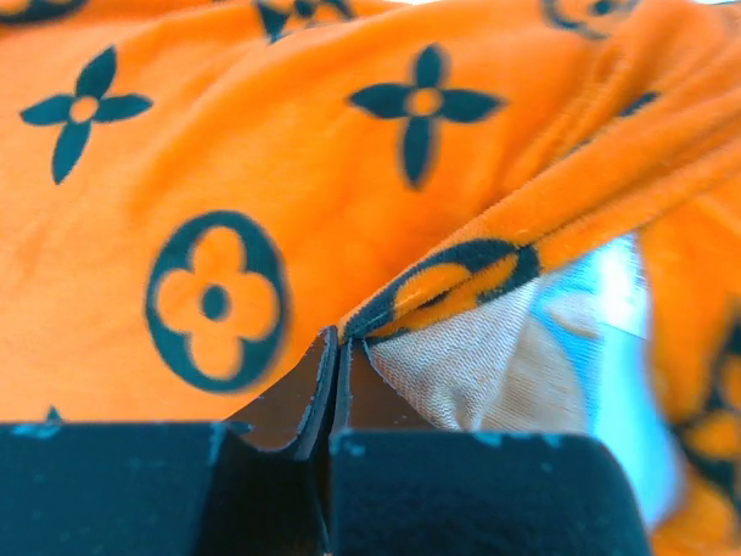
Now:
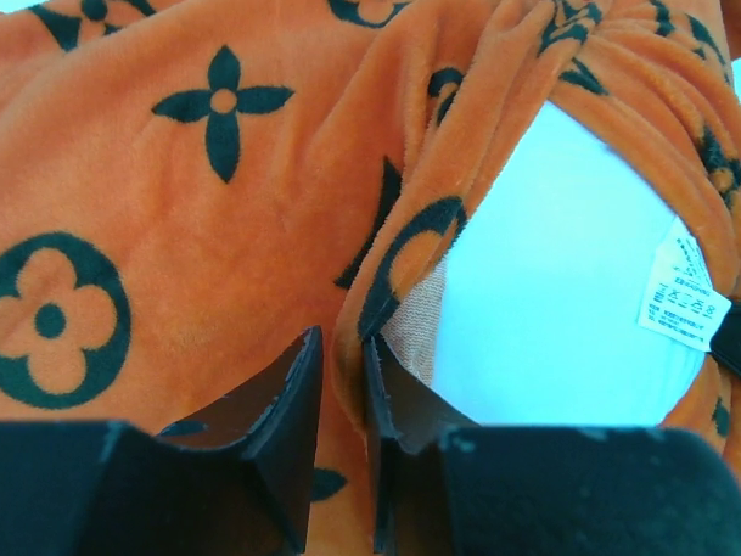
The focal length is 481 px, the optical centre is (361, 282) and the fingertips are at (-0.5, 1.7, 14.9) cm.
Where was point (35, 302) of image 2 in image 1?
[205, 281]
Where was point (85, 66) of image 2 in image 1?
[290, 50]
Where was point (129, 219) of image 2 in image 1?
[306, 210]
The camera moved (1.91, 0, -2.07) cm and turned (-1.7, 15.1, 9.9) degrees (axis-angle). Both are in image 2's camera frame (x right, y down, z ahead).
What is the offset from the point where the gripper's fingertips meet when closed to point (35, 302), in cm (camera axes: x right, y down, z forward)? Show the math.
Match in image 1: (205, 281)
Lens distortion: small, but the shift is too small to rely on once the turn is undone
Depth by eye ≈ 16.3 cm
Right of the camera ≈ -11.2 cm
Down from the camera ≈ 0.7 cm
Offset = (right, down, depth) − fingertips = (-11.2, 0.7, 16.3) − (-0.5, 1.7, 14.9) = (-10.7, -1.0, 1.4) cm
Would the fingertips close on that exact spot? no
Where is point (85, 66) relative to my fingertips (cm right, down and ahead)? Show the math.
Match in image 1: (290, 50)
Lens distortion: small
Corrected for the turn = (290, 50) rotated by (1.7, -15.1, -9.9) degrees = (104, 39)
Parallax in y = 39 − 66 = -27 px
Pixels from centre = 39 − 282 = -243 px
Depth = (focal length × move down − pixels from centre × move ahead) / parallax = (481 × 0 − (-243) × (-2.07)) / (-27) = (0 − 503.01) / (-27) = -503.01 / (-27) = 18.6 cm
Right of the camera ≈ -10.8 cm
Down from the camera ≈ -8.5 cm
Offset = (right, down, depth) − fingertips = (-10.8, -8.5, 18.6) − (-0.5, 1.7, 14.9) = (-10.3, -10.2, 3.7) cm
Would the fingertips close on that exact spot? no
